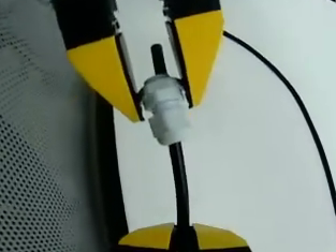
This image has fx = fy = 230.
Checking: how far is the gland near x=165, y=110 from my camera right now? Measure in centimeters. Answer: 9.7 centimetres.
For this image, is the point at x=98, y=167 less than 30 centimetres away from the camera? Answer: Yes.
Depth to the point at x=208, y=99, please. Measure in centimeters. Answer: 24.3 centimetres.
Tell me how far it is between the gland near x=165, y=110 and the point at x=208, y=99. Measure in centimeters. Answer: 15.5 centimetres.
How far off is the point at x=264, y=87 from whoever took this picture? Measure in centimeters. Answer: 27.1 centimetres.
What's the distance to the point at x=241, y=49 from the camera position? Measure in centimeters. Answer: 29.1 centimetres.
